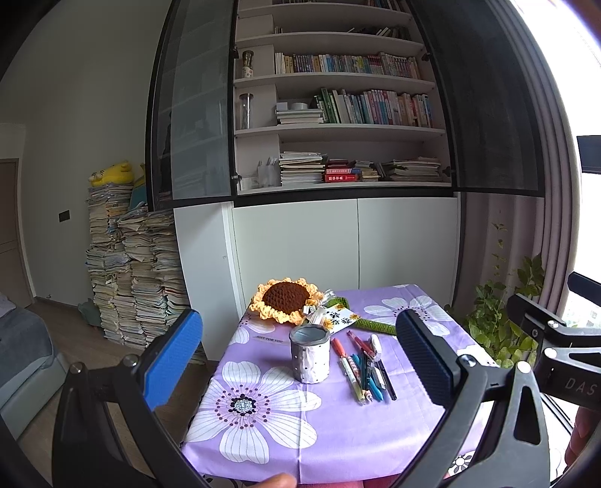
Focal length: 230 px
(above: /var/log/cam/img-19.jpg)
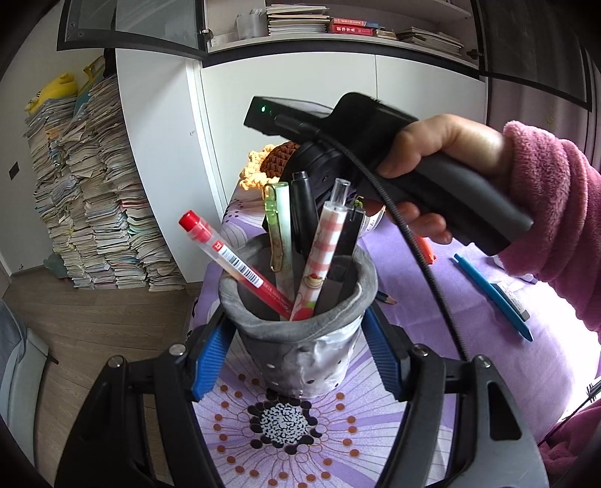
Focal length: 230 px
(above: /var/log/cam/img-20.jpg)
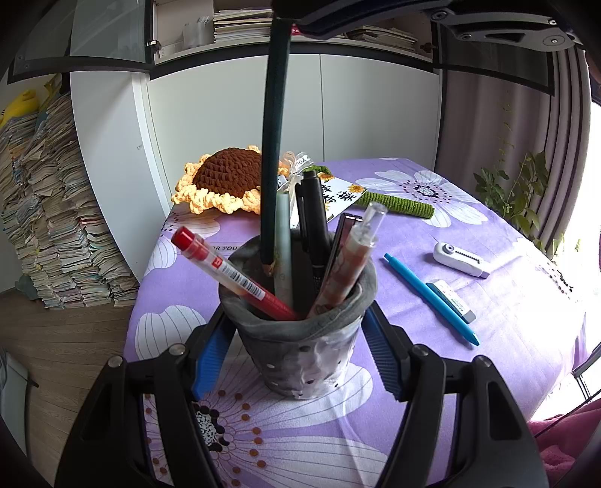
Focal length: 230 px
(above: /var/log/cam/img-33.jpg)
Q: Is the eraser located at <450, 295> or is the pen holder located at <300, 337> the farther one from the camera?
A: Probably the eraser.
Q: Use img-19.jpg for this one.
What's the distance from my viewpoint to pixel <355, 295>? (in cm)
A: Looks like 73.6 centimetres.
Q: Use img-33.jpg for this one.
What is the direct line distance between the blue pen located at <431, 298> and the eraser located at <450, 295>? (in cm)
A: 2.2 centimetres
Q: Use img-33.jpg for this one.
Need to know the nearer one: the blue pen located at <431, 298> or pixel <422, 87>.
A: The blue pen located at <431, 298>.
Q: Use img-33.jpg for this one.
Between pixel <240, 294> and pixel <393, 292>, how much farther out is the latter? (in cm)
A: I'd say 11.6 centimetres.
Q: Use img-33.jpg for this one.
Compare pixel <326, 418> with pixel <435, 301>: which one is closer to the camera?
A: Should be pixel <326, 418>.
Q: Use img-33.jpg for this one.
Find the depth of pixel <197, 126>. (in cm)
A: Roughly 55.5 centimetres from the viewpoint.
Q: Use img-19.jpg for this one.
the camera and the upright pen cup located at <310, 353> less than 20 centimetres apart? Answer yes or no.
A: no
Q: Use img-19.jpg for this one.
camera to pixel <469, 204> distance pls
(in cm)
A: That's 90.1 centimetres.
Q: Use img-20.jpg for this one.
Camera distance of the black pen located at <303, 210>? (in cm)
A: 10.8 centimetres.
